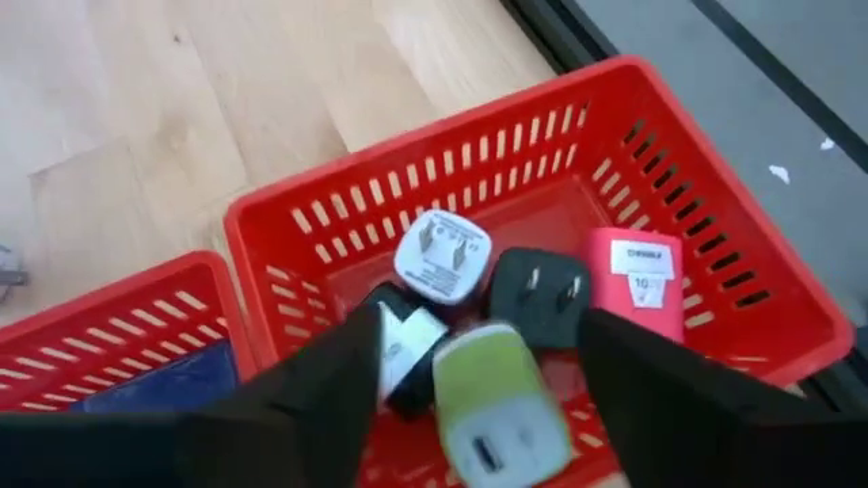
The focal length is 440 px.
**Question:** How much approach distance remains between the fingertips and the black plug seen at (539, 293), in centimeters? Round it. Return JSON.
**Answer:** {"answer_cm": 2}

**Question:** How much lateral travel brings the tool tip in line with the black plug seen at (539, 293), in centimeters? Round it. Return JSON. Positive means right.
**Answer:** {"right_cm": 2}

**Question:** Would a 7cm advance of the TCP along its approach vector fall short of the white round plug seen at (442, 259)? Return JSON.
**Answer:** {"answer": false}

